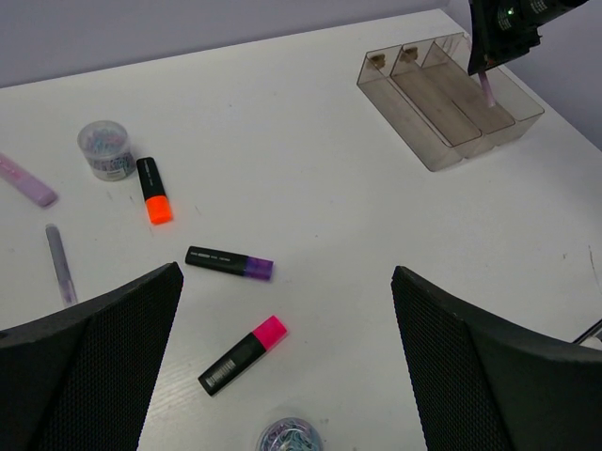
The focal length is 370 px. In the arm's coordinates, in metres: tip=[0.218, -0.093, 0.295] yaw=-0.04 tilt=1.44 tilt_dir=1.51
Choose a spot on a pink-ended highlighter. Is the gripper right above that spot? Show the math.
Pink-ended highlighter: at (243, 353)
Spot straight below the gripper: (253, 384)
Offset right in the image ≈ -0.014 m
Offset up in the image ≈ 0.028 m
Image right, in the arm's axes = (cos(yaw), sin(yaw)) = (cos(-0.04), sin(-0.04)) = (0.999, -0.040)
Image up, in the arm's axes = (-sin(yaw), cos(yaw)) = (0.040, 0.999)
Move = offset right × image right + offset up × image up = -0.014 × (0.999, -0.040) + 0.028 × (0.040, 0.999) = (-0.013, 0.029) m
Target = tip + move = (0.218, -0.093) + (-0.013, 0.029) = (0.205, -0.064) m
Length of the move = √((-0.013)² + 0.029²) = 0.032 m
Lined up (within 0.02 m)? 0.032 ≥ 0.02, so no
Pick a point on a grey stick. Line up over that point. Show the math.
Grey stick: at (61, 263)
Spot straight below the gripper: (253, 384)
Offset right in the image ≈ -0.231 m
Offset up in the image ≈ 0.121 m
Image right, in the arm's axes = (cos(yaw), sin(yaw)) = (cos(-0.04), sin(-0.04)) = (0.999, -0.040)
Image up, in the arm's axes = (-sin(yaw), cos(yaw)) = (0.040, 0.999)
Move = offset right × image right + offset up × image up = -0.231 × (0.999, -0.040) + 0.121 × (0.040, 0.999) = (-0.226, 0.130) m
Target = tip + move = (0.218, -0.093) + (-0.226, 0.130) = (-0.008, 0.037) m
Length of the move = √((-0.226)² + 0.130²) = 0.261 m
Lined up before the move (within 0.02 m)? 0.261 ≥ 0.02, so no
